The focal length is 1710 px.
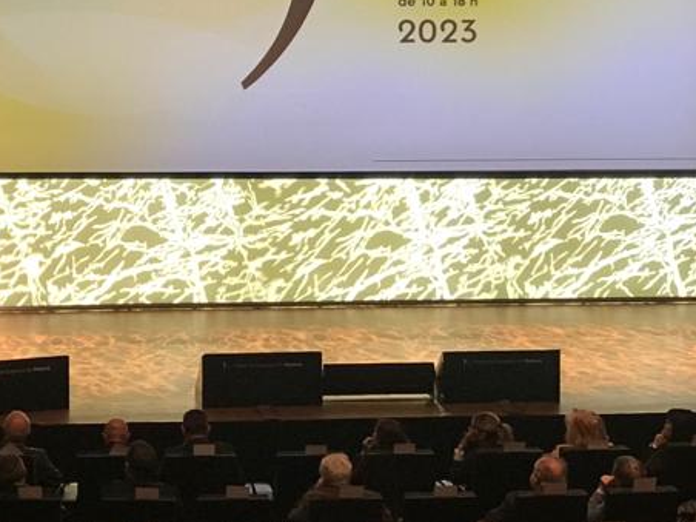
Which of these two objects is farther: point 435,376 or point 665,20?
point 665,20

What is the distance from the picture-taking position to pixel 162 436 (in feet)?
30.2

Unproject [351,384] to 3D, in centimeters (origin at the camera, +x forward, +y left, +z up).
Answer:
(964, -2, -69)

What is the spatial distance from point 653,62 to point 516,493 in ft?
19.6

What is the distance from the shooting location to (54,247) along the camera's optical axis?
12.4 m

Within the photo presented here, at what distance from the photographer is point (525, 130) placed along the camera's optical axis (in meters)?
12.5

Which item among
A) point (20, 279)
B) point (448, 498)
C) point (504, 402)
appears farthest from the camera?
point (20, 279)

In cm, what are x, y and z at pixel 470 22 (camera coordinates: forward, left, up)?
(1232, -88, 171)

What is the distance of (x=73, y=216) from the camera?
12366mm

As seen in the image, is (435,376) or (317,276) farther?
(317,276)

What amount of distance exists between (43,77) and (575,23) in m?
3.84

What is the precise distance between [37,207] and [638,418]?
4886 millimetres

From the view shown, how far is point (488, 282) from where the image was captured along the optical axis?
42.3 feet

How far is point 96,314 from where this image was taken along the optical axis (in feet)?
40.6

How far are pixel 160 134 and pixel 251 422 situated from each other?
359 centimetres

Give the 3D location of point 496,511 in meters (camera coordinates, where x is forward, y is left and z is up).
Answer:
(7.62, -0.65, -1.11)

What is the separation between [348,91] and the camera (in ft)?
40.3

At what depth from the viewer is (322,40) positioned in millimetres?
12221

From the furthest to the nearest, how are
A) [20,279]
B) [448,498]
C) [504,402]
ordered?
[20,279], [504,402], [448,498]

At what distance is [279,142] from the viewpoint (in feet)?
40.3

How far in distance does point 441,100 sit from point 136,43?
2.23 meters

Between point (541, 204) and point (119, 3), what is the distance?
348 centimetres

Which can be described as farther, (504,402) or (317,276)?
(317,276)
